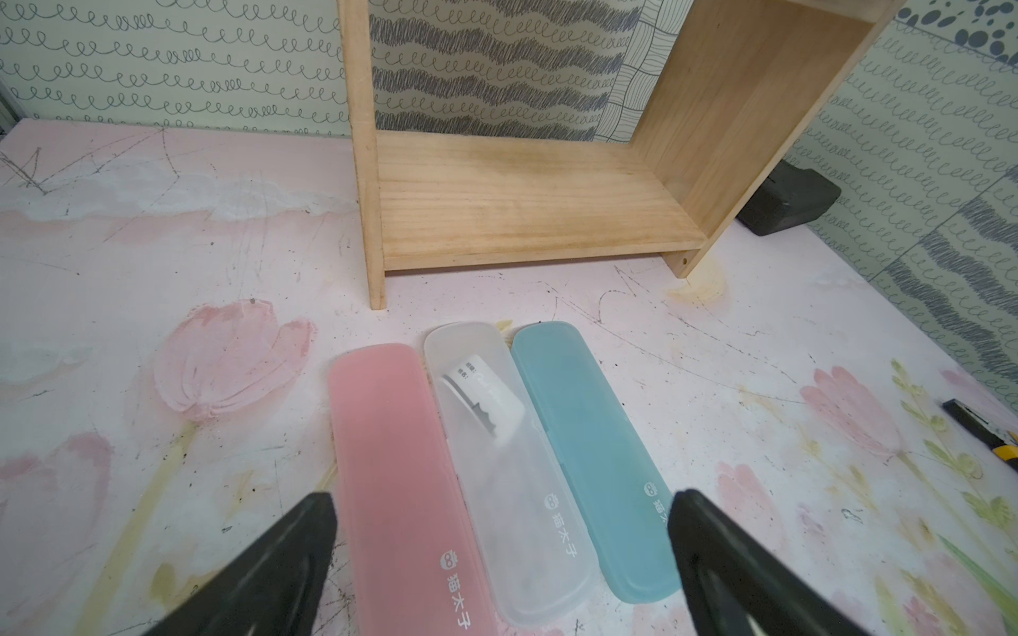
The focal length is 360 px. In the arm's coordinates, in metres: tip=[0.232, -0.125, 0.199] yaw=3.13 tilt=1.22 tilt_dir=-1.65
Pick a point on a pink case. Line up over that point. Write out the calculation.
Pink case: at (415, 559)
Spot straight below the gripper: (453, 594)
Offset right in the image ≈ -0.025 m
Offset up in the image ≈ 0.016 m
Image right, in the arm's axes = (cos(yaw), sin(yaw)) = (cos(3.13), sin(3.13)) = (-1.000, 0.012)
Image up, in the arm's axes = (-sin(yaw), cos(yaw)) = (-0.012, -1.000)
Move = offset right × image right + offset up × image up = -0.025 × (-1.000, 0.012) + 0.016 × (-0.012, -1.000) = (0.025, -0.016) m
New position = tip + move = (0.232, -0.125) + (0.025, -0.016) = (0.257, -0.141) m
Length of the move = √(0.025² + (-0.016)²) = 0.030 m
Lined up before the move (within 0.02 m)? 0.030 ≥ 0.02, so no
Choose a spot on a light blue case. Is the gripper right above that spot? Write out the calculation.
Light blue case: at (620, 491)
Spot straight below the gripper: (453, 594)
Offset right in the image ≈ 0.120 m
Offset up in the image ≈ 0.060 m
Image right, in the arm's axes = (cos(yaw), sin(yaw)) = (cos(3.13), sin(3.13)) = (-1.000, 0.012)
Image up, in the arm's axes = (-sin(yaw), cos(yaw)) = (-0.012, -1.000)
Move = offset right × image right + offset up × image up = 0.120 × (-1.000, 0.012) + 0.060 × (-0.012, -1.000) = (-0.121, -0.059) m
New position = tip + move = (0.232, -0.125) + (-0.121, -0.059) = (0.111, -0.184) m
Length of the move = √((-0.121)² + (-0.059)²) = 0.135 m
Lined up (within 0.02 m)? 0.135 ≥ 0.02, so no
